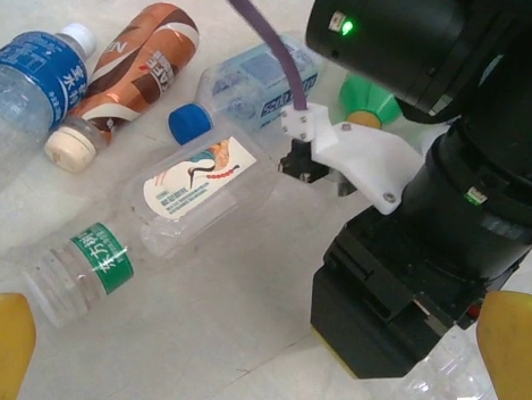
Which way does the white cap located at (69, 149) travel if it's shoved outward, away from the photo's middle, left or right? left
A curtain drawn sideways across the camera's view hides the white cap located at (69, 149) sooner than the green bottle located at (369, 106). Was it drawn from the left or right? left
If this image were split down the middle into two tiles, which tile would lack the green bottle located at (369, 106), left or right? left
